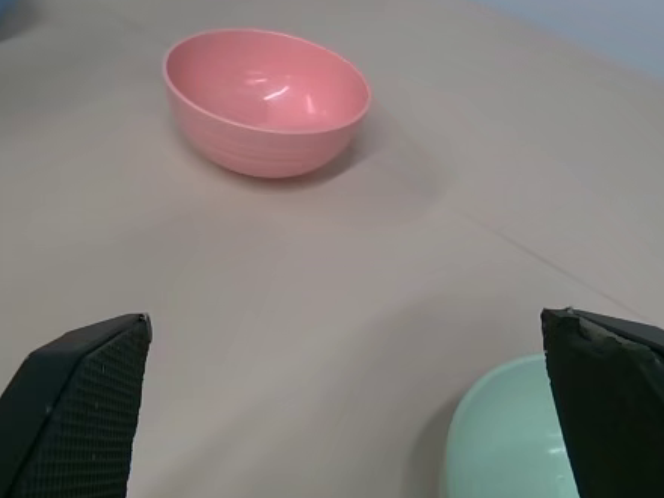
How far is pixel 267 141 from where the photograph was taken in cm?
33.3

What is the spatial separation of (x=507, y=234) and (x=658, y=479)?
1.152 ft

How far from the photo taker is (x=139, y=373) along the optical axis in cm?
9.5

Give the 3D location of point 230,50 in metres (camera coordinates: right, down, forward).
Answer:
(-0.069, -0.134, 0.401)

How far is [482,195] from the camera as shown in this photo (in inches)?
17.17

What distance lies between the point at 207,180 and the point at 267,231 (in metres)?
0.056

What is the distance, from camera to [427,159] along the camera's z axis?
0.453 metres

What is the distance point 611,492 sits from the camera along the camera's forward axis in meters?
0.079

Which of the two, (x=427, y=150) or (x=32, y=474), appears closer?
(x=32, y=474)

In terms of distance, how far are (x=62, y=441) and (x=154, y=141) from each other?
34.9 cm

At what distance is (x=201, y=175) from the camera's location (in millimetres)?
374

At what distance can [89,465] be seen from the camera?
0.070 metres

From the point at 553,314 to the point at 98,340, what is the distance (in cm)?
7.2

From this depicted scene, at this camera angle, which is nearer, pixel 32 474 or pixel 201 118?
pixel 32 474

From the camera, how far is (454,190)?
0.431m

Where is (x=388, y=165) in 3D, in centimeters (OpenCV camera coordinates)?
(4.0, -6.0, 43.4)

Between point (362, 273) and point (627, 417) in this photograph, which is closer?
point (627, 417)

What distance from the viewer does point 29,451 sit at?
0.190 ft

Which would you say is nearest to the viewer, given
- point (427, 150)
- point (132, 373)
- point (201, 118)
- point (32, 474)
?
point (32, 474)

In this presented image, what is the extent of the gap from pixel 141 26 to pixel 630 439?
1.703ft

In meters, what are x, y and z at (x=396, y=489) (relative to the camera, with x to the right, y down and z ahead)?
(0.027, 0.103, 0.252)

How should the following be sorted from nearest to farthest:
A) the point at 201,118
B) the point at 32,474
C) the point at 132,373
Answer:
the point at 32,474, the point at 132,373, the point at 201,118

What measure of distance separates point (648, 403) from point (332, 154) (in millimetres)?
303
